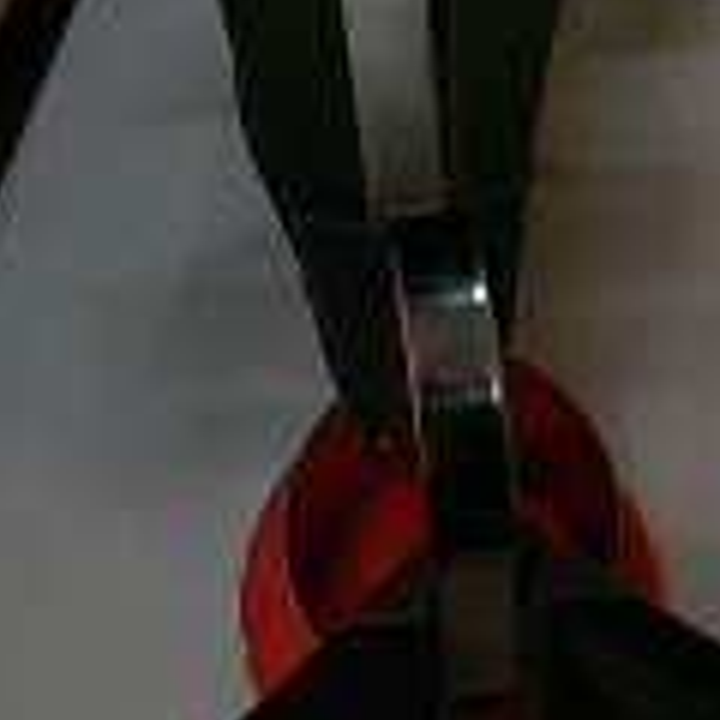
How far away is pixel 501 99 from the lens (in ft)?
0.55

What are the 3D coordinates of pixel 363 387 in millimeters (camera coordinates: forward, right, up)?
(169, 1, -4)

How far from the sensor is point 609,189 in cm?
23.2

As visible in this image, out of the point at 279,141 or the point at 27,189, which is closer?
the point at 279,141

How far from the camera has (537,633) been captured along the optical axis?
0.12 meters

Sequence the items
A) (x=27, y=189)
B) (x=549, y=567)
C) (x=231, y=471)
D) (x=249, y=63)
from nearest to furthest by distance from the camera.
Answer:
(x=549, y=567) < (x=249, y=63) < (x=231, y=471) < (x=27, y=189)

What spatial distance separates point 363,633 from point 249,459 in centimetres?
8.5

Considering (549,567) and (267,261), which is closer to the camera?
(549,567)

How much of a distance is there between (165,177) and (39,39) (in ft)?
0.23

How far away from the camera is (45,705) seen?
18.1 cm

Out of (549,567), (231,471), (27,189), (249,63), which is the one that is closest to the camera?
(549,567)

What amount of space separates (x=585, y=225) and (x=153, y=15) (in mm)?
134

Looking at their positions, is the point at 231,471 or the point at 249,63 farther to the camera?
the point at 231,471

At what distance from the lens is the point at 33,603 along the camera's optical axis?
0.629 feet

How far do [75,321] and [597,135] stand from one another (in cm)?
13.3

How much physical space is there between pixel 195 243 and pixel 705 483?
127 mm

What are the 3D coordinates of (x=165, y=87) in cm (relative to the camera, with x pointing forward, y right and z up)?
(26.4, -5.2, 5.4)

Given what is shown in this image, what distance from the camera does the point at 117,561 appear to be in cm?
19.4

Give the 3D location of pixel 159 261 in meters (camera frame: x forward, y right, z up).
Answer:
(0.233, -0.047, 0.017)

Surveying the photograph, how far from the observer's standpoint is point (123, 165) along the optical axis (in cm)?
25.1

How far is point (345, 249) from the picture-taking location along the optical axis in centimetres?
16.5

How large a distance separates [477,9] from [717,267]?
0.09 meters

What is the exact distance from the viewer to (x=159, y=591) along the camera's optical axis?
0.19 metres
